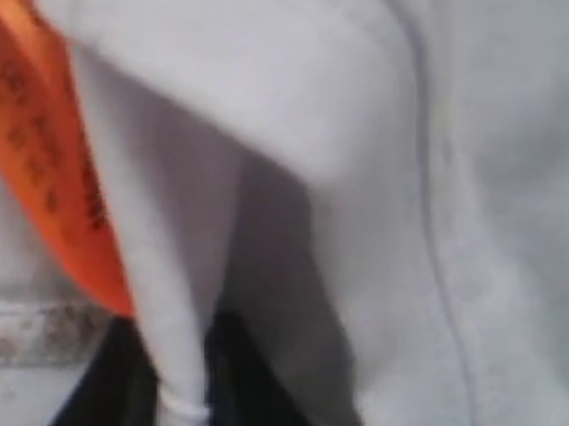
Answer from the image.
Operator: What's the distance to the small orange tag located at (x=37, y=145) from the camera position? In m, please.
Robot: 0.095 m
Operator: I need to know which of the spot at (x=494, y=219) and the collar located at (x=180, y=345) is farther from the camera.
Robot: the spot at (x=494, y=219)
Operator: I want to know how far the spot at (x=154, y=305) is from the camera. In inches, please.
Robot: 3.8 in
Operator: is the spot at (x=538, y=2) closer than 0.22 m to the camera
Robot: yes
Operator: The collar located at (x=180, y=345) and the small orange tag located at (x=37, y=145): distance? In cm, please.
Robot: 2.8 cm
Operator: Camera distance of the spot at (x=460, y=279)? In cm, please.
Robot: 12.0 cm
